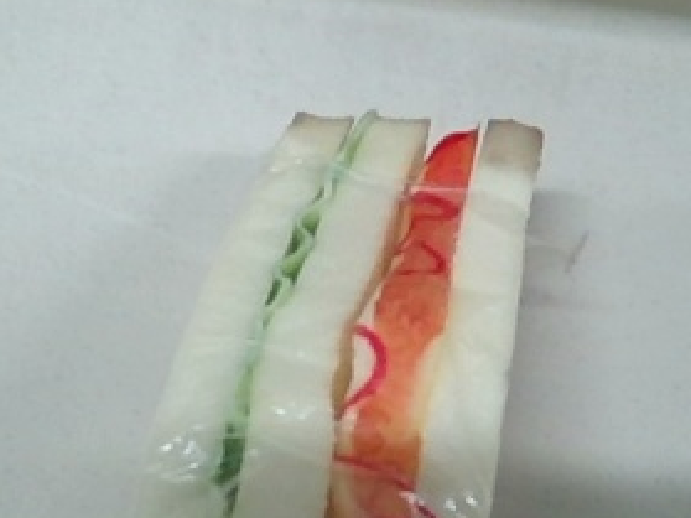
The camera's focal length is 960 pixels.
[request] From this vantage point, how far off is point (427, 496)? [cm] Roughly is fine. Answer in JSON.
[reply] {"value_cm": 12}
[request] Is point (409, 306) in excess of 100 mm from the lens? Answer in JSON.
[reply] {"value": true}
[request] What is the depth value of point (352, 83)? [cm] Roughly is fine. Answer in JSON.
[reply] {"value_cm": 22}
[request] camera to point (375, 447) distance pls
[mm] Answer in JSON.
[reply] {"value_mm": 117}
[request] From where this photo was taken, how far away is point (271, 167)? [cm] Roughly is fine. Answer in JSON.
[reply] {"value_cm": 15}
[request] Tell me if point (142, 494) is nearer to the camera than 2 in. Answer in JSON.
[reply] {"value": false}
